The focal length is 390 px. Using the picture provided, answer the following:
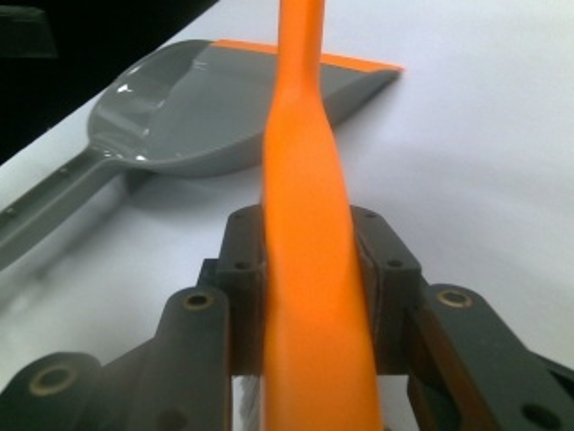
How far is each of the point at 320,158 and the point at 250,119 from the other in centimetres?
15.7

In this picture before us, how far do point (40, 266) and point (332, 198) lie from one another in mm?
202

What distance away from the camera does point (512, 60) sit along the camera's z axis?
20.0 cm

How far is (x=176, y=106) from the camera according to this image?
28.1cm

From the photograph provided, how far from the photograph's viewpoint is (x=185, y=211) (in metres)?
0.207

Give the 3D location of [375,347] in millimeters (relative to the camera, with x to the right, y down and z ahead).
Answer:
(18, 27, 80)

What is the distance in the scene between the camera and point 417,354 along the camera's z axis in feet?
0.243

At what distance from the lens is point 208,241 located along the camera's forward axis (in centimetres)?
18.7

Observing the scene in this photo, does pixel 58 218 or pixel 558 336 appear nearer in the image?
pixel 558 336

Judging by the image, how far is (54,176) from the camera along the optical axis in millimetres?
203

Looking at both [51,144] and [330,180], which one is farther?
[51,144]

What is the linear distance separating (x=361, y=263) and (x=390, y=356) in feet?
0.064

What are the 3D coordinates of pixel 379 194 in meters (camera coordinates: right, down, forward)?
(0.040, -0.009, 0.173)

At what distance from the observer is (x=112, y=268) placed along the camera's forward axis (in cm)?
19.7

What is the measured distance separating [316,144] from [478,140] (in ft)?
0.368

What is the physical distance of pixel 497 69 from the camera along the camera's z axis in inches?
7.86

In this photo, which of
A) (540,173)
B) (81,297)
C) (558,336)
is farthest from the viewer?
(81,297)
